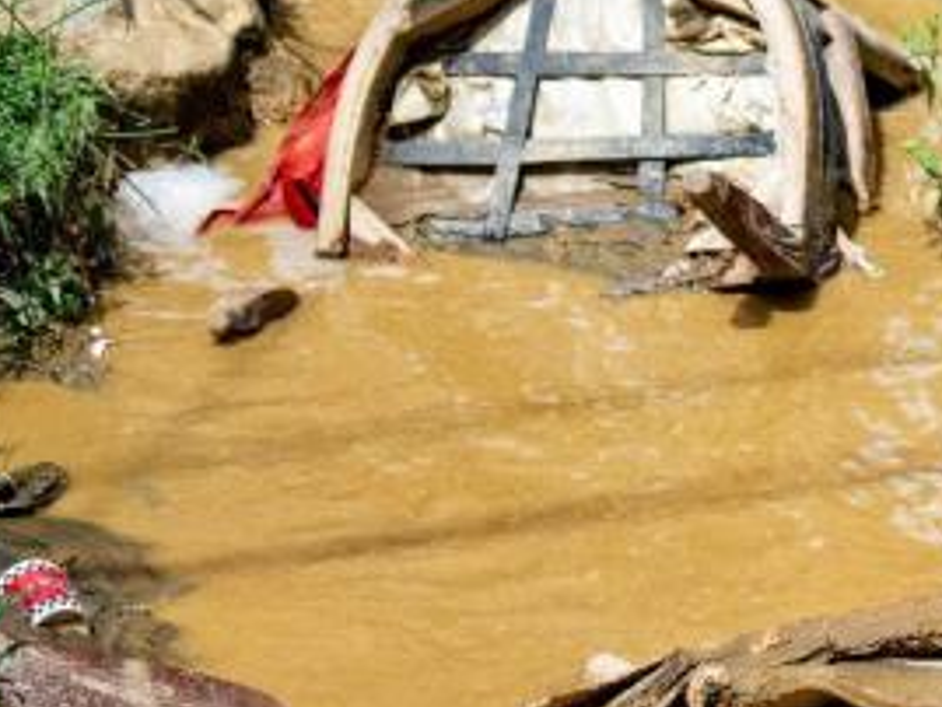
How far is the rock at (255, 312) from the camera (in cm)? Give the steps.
Edges: (211, 338), (298, 291)
Real size ≈ 19.8 cm
Size in the image = √((298 − 211)² + (338 − 291)²) = 99 px
Focal length ≈ 2930 px
Distance from the camera = focal length × real size / size in the image = 2930 × 19.8 / 99 = 586.0 cm
